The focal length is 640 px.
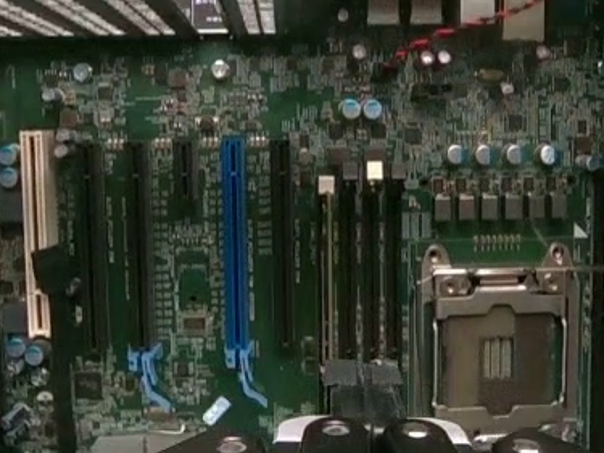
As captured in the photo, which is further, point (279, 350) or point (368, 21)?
point (279, 350)

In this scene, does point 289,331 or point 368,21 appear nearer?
point 368,21

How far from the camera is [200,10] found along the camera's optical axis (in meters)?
0.238

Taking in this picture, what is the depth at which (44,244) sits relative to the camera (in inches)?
10.48

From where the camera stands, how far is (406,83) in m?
0.275

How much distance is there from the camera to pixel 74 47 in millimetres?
270

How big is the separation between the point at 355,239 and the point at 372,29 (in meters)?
0.092

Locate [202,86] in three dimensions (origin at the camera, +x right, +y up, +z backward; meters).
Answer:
(-0.043, 0.061, -0.274)

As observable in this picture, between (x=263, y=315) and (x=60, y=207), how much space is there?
0.331ft

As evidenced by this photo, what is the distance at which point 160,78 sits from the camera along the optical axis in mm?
271

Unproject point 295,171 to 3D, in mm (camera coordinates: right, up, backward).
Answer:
(-3, 24, -279)

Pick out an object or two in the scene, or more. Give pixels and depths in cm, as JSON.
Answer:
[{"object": "empty socket", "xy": [496, 342], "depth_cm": 28.9}]

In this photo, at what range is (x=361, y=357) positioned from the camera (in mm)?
289

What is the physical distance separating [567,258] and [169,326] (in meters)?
0.182

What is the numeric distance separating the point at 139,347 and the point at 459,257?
146mm

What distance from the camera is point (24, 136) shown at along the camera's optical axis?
0.858 feet

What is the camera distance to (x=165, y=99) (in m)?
0.274

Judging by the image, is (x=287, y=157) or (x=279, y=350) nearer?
(x=287, y=157)
